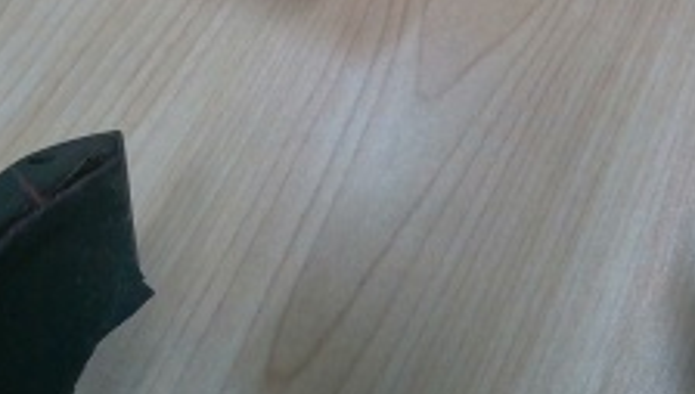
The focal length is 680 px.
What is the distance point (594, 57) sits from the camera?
0.128 metres

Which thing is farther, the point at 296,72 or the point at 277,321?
the point at 296,72

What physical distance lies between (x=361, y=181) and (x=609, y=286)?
47 mm

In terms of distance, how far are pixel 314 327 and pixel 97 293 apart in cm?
4.2

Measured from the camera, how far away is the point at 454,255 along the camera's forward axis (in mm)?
117

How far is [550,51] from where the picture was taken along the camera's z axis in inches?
5.13

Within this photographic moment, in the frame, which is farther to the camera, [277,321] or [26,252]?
[277,321]

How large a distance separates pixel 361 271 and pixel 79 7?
0.327 ft

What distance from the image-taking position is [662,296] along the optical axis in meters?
0.106

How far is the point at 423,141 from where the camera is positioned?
0.128 metres

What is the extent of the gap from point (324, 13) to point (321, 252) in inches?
2.19

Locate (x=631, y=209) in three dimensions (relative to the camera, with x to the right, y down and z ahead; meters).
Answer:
(0.049, 0.002, 0.113)

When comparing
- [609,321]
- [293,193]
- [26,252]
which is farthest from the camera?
[293,193]

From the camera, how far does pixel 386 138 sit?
0.130 m

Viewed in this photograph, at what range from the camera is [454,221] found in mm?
119

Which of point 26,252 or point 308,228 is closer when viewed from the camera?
point 26,252

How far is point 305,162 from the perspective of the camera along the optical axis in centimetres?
13.1

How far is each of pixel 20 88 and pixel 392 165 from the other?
9.0 cm

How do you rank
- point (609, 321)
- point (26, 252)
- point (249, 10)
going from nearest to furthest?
point (26, 252)
point (609, 321)
point (249, 10)

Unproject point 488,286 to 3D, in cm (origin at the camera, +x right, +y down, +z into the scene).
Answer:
(2.4, 1.5, 11.3)

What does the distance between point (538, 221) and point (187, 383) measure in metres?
0.065

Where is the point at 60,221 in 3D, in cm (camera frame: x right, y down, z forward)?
(-3.1, 0.3, 7.6)

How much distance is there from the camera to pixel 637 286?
10.8 centimetres
